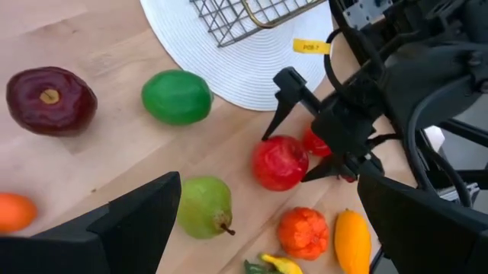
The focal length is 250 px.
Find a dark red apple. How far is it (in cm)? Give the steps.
Pixel: (280, 157)
Opposite edges: (255, 175), (305, 150)
Apparent size = √((305 - 255)² + (175 - 150)²) = 56 px
True size ≈ 7.8 cm
Distance from the camera = focal length · true size / apparent size = 250 · 7.8 / 56 = 34.8 cm
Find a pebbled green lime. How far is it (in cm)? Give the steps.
Pixel: (177, 93)
Opposite edges: (142, 97), (212, 97)
Apparent size = 212 - 142 = 70 px
True size ≈ 8.2 cm
Distance from the camera = focal length · true size / apparent size = 250 · 8.2 / 70 = 29.3 cm
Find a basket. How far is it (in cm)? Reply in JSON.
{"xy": [236, 18], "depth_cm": 39.1}
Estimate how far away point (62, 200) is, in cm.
26.9
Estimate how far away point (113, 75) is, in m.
0.308
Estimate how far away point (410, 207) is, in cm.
7.6
